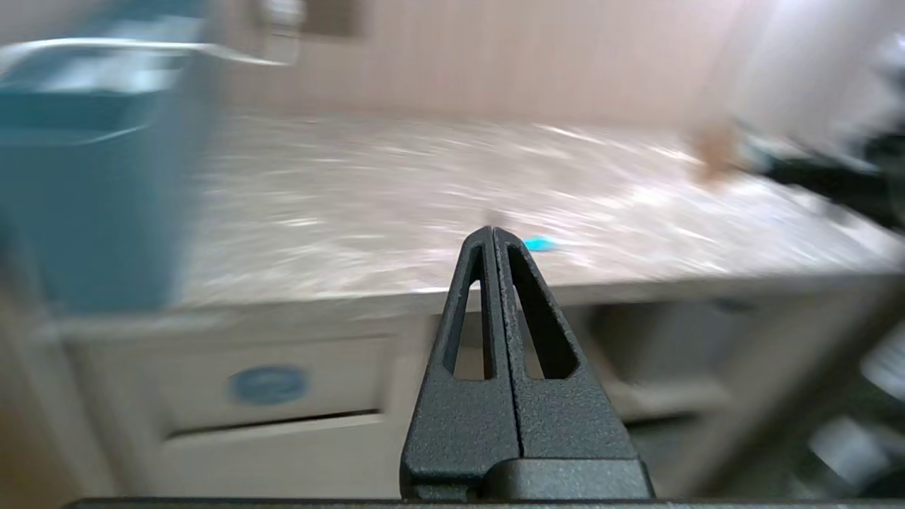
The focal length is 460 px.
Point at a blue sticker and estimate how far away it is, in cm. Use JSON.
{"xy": [265, 384], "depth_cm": 61.9}
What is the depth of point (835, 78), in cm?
108.1
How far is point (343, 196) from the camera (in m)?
0.648
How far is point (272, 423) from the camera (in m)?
0.695
